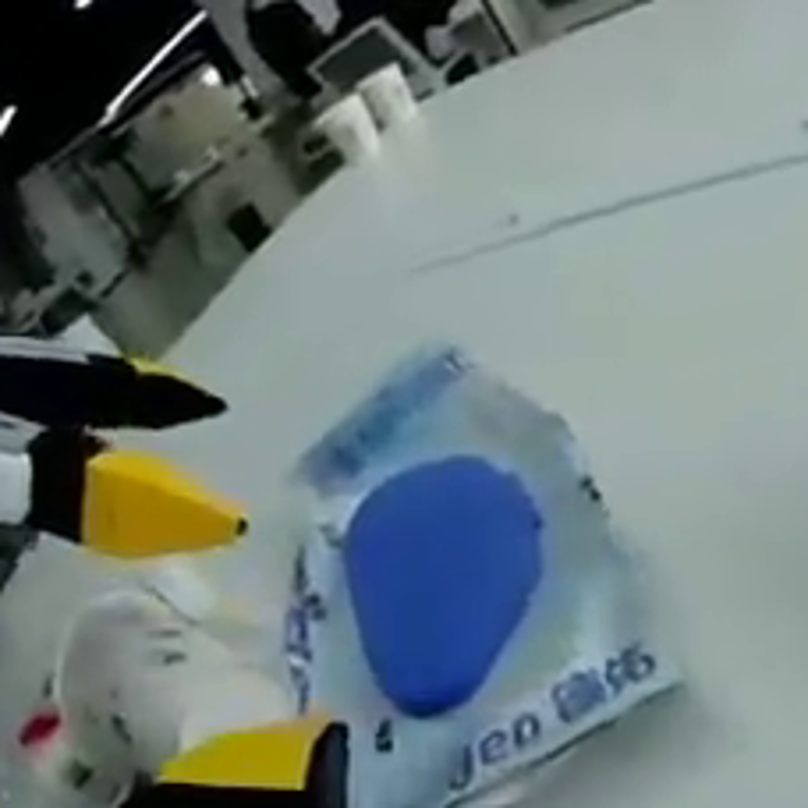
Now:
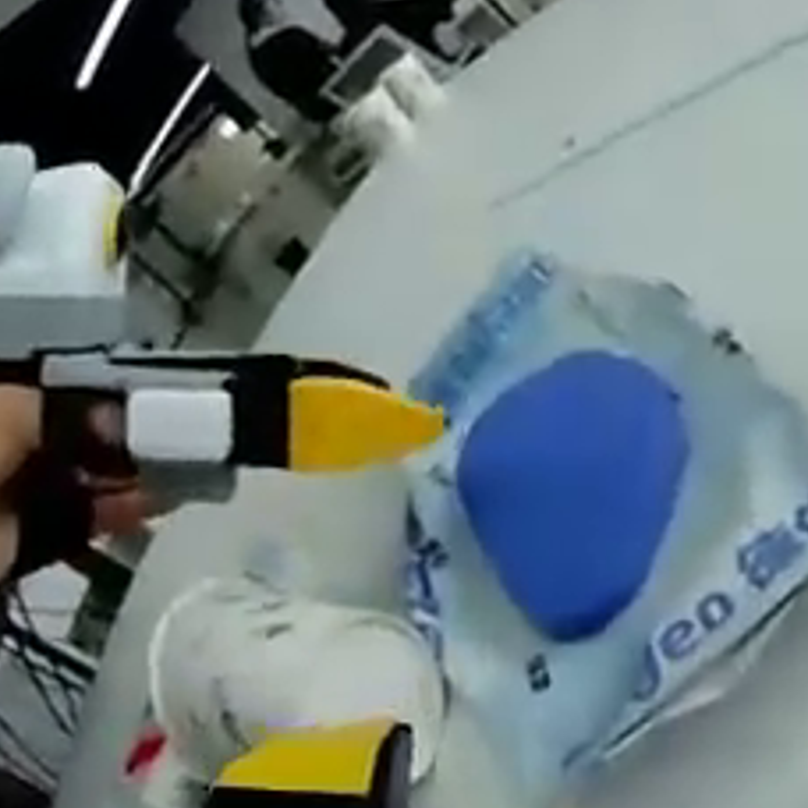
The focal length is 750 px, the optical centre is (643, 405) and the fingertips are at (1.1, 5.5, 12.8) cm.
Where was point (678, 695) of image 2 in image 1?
[483, 793]
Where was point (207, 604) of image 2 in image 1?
[115, 613]
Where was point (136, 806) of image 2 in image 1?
[30, 775]
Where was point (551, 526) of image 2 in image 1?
[412, 611]
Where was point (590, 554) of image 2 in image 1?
[440, 647]
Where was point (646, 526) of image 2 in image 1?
[490, 636]
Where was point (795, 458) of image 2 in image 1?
[617, 614]
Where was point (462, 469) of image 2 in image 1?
[351, 534]
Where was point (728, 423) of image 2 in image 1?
[573, 565]
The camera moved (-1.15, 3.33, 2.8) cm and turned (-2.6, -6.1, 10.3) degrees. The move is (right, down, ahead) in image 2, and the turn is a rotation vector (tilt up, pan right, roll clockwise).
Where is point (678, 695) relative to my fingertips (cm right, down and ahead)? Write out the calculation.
Match in image 1: (483, 793)
Lens distortion: too large to triangulate
Estimated depth ≈ 14.0 cm
Right of the camera ≈ 0.7 cm
Down from the camera ≈ 5.7 cm
From the fingertips = (right, down, depth) - fingertips = (0.7, 5.7, 14.0) - (1.1, 5.5, 12.8) = (-0.4, 0.2, 1.2) cm
Would closing now pinch that exact spot? maybe
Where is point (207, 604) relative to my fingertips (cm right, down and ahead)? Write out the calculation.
Match in image 1: (115, 613)
Lens distortion: too large to triangulate
Estimated depth ≈ 20.7 cm
Right of the camera ≈ -14.1 cm
Down from the camera ≈ 6.4 cm
From the fingertips = (right, down, depth) - fingertips = (-14.1, 6.4, 20.7) - (1.1, 5.5, 12.8) = (-15.2, 0.9, 7.9) cm
Would closing now pinch that exact spot? no
